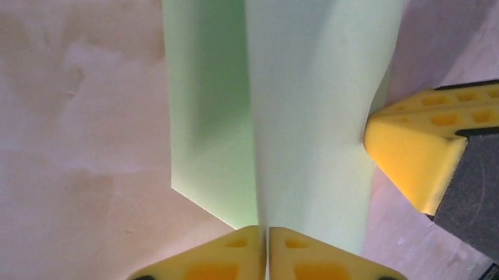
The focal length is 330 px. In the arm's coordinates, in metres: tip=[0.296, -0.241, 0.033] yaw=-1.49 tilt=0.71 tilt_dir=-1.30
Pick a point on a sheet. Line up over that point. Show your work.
Sheet: pixel (320, 69)
Going straight down, the gripper lands at: (230, 214)
Gap right in the picture ≈ 0.037 m
Gap up in the picture ≈ 0.043 m
Picture right, in the arm's axes = (cos(yaw), sin(yaw)) = (cos(-1.49), sin(-1.49)) = (0.081, -0.997)
Picture up, in the arm's axes = (-sin(yaw), cos(yaw)) = (0.997, 0.081)
Move = gap right × picture right + gap up × picture up = 0.037 × (0.081, -0.997) + 0.043 × (0.997, 0.081) = (0.046, -0.033) m
New position = tip + move = (0.296, -0.241) + (0.046, -0.033) = (0.342, -0.274) m
Distance to move = √(0.046² + (-0.033)²) = 0.057 m
Lined up already (within 0.02 m)? 0.057 ≥ 0.02, so no
